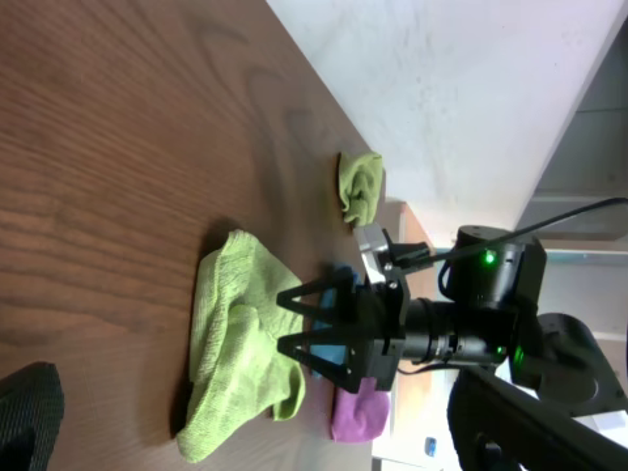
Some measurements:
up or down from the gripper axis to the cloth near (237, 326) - down
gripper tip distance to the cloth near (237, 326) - 10.7 in
